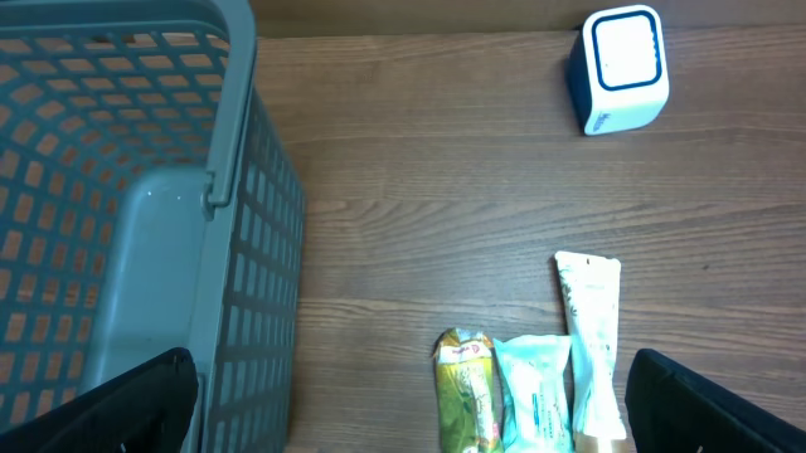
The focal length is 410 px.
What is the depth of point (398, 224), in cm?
50.7
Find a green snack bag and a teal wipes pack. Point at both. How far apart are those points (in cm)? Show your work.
Green snack bag: at (462, 354), depth: about 42.0 cm
Teal wipes pack: at (533, 356), depth: about 42.8 cm
Offset across the image: about 7.5 cm
Depth offset = 42.8 - 42.0 = 0.8 cm
Straight-line distance = sqrt(offset across the image^2 + depth offset^2) = sqrt(7.5^2 + 0.8^2) = 7.5 cm
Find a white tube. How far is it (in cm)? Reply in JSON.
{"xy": [588, 272], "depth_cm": 45.3}
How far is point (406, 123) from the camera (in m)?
0.545
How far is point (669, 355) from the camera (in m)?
0.444
